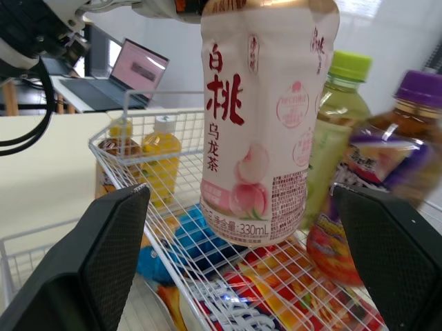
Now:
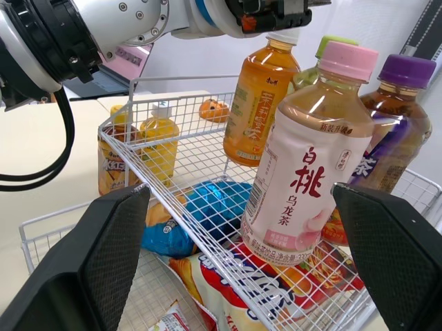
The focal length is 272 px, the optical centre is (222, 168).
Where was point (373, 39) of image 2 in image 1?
[390, 61]
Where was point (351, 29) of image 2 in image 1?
[367, 50]
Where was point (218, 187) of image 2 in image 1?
hidden
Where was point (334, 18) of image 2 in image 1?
[350, 39]
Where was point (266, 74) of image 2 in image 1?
hidden
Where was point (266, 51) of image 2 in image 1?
hidden
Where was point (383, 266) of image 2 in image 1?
on the gripper
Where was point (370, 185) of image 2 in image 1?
hidden
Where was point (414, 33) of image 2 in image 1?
[435, 55]
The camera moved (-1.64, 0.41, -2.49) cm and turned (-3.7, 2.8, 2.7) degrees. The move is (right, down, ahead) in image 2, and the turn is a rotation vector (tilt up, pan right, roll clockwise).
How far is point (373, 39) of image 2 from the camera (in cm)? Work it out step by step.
In image 1: (390, 61)
Lens distortion: small
With the camera's turn undone = (390, 61) rotated by (3.7, -2.8, -2.7) degrees = (371, 36)
Shift in y = 36 − 39 = -3 px, too small to triangulate
Estimated depth ≈ 70.0 cm
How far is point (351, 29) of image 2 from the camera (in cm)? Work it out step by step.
In image 1: (367, 50)
Lens distortion: small
With the camera's turn undone = (367, 50) rotated by (3.7, -2.8, -2.7) degrees = (348, 25)
Shift in y = 25 − 29 = -4 px, too small to triangulate
Estimated depth ≈ 72.3 cm
